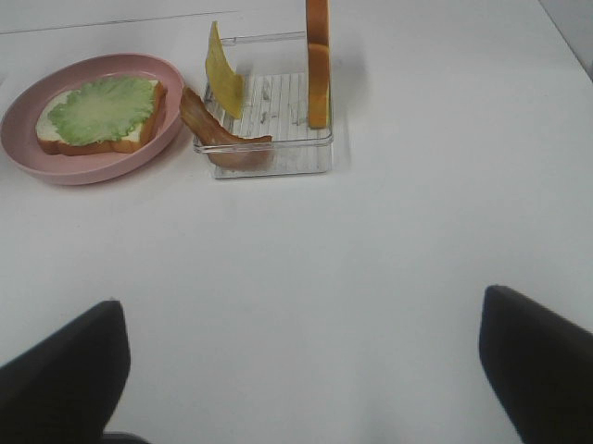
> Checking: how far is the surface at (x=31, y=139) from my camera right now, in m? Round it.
It's about 0.53 m away.
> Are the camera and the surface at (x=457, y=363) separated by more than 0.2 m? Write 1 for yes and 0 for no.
1
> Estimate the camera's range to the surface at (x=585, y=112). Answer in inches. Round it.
Its depth is about 19 in.
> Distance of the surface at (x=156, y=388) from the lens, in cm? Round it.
Depth: 34 cm.
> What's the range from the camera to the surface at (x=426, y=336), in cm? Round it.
Approximately 35 cm.
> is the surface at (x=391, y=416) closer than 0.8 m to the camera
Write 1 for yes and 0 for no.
1
